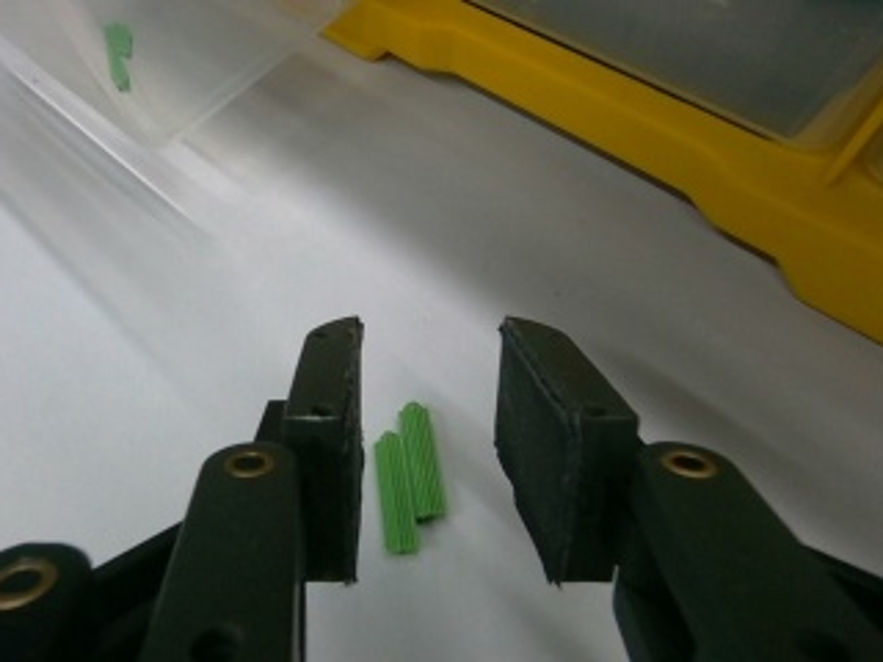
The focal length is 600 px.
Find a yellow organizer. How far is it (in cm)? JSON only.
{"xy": [804, 169], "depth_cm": 12.7}
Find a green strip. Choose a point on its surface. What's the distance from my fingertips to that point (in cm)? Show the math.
Where the fingertips would meet: pixel (426, 376), depth ≈ 11.2 cm
Green strip: pixel (418, 448), depth ≈ 12.8 cm
Ahead = object depth - fingertip depth = 12.8 - 11.2 = 1.6 cm
Right of the fingertips ≈ -0.1 cm
Down from the fingertips ≈ 1.6 cm
Straight-line distance = √(ahead² + right² + down²) = √(1.6² + (-0.1)² + 1.6²) = 2.3 cm
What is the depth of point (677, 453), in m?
0.07
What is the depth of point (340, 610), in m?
0.12
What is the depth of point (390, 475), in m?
0.13
